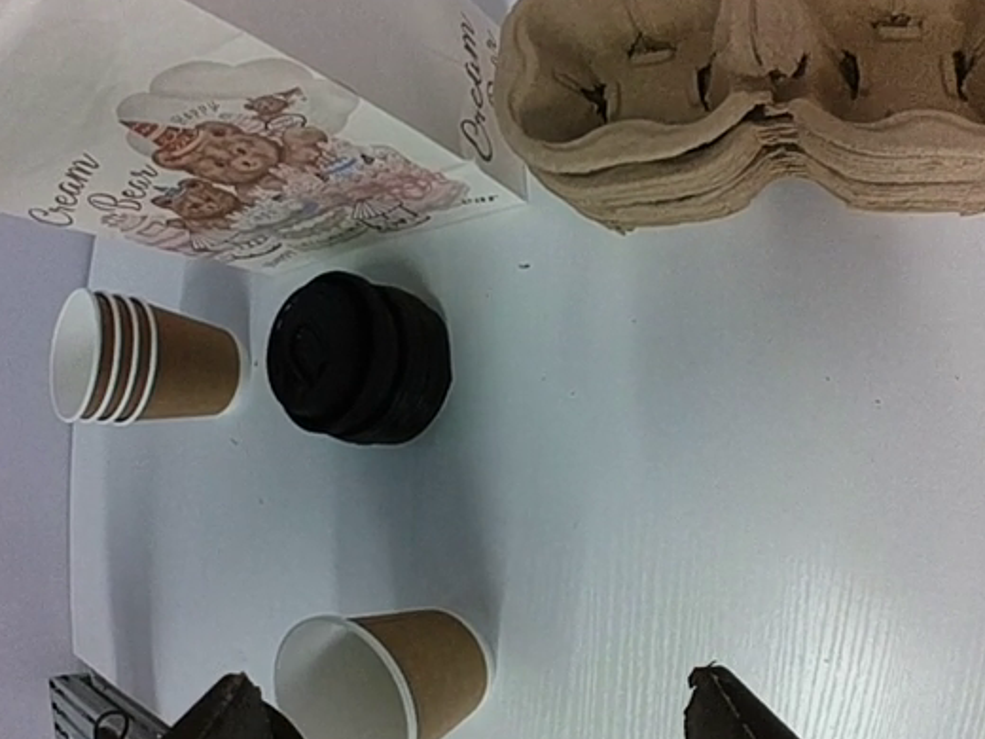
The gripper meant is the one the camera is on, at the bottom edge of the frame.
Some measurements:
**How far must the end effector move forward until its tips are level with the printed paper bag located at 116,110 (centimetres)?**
The printed paper bag located at 116,110: 18.5cm.

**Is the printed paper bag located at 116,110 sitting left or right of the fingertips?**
left

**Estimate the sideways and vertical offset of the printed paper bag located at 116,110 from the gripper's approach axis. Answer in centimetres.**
Shift 14.3cm left and 8.9cm up.

